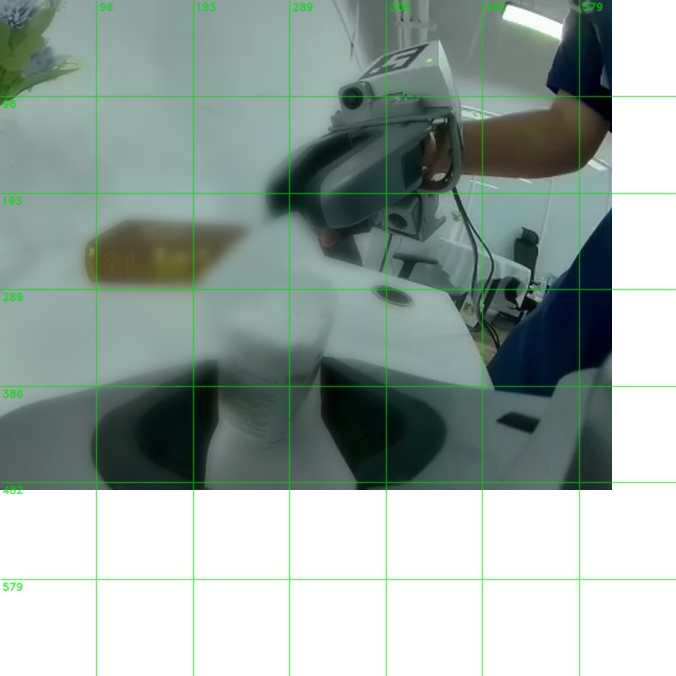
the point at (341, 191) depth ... 0.090 m.
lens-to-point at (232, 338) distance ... 0.073 m.
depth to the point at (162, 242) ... 0.219 m.
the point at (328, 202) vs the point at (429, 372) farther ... The point at (429, 372).
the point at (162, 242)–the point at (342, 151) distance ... 0.218 m.
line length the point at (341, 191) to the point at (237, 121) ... 0.669 m.
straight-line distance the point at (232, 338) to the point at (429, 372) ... 0.190 m.
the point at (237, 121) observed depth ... 0.603 m.
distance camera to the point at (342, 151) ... 0.164 m.
